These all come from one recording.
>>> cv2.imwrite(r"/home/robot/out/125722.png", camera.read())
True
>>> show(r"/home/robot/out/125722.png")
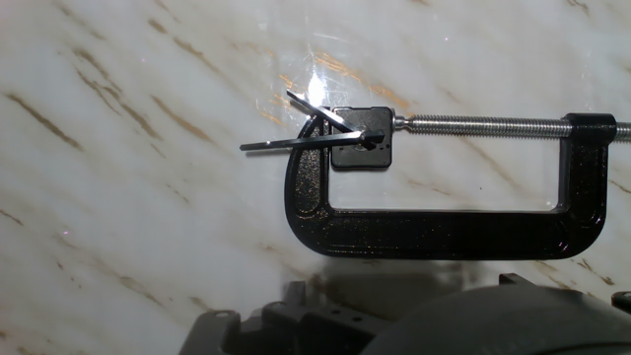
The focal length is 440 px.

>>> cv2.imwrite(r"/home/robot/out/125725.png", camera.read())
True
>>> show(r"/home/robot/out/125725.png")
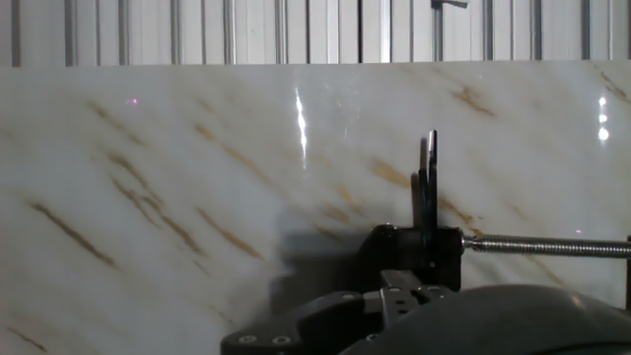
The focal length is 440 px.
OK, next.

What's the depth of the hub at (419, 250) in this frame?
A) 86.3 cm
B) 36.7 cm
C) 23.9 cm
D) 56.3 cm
B)
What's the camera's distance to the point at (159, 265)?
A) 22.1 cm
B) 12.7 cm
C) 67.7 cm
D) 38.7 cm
D)
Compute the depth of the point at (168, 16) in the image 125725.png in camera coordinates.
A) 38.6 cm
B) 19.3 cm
A)
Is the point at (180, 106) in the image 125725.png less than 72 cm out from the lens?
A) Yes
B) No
A)
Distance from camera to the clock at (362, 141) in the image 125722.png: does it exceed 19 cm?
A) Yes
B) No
A)
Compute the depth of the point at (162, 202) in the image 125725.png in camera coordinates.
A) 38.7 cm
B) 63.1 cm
A)
